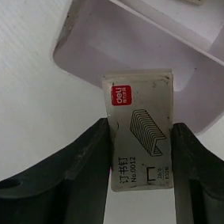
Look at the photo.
Let me know whether pixel (216, 108) is farther from the camera than 7cm. Reply YES or NO. YES
Can you estimate how far pixel (134, 186) is from pixel (28, 121)? roughly 14.0cm
Pixel (140, 59) and pixel (216, 108): distance? roughly 8.1cm
Tell me the distance from the viewpoint to pixel (130, 167). roughly 14.0cm
